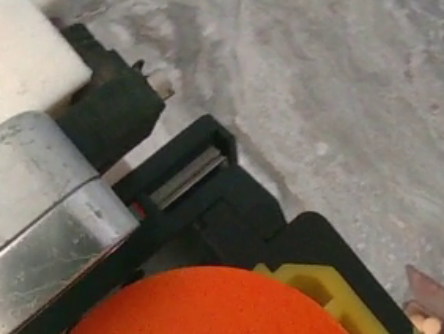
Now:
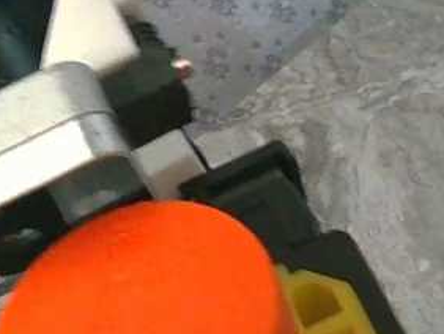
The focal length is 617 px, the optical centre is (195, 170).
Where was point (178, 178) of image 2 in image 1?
moved
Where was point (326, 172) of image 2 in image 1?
[202, 61]
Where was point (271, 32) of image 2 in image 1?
out of view
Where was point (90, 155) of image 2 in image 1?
moved
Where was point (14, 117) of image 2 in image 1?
moved
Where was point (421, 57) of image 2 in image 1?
out of view
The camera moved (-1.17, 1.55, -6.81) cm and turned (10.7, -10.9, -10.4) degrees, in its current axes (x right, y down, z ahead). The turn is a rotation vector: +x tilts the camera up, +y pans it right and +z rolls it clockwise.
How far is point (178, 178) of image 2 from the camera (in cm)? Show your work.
Match in image 1: it moved, so can't triangulate
Depth: about 17.8 cm
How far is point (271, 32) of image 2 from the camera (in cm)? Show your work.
Match in image 1: out of view, so can't triangulate
Depth: about 83.2 cm
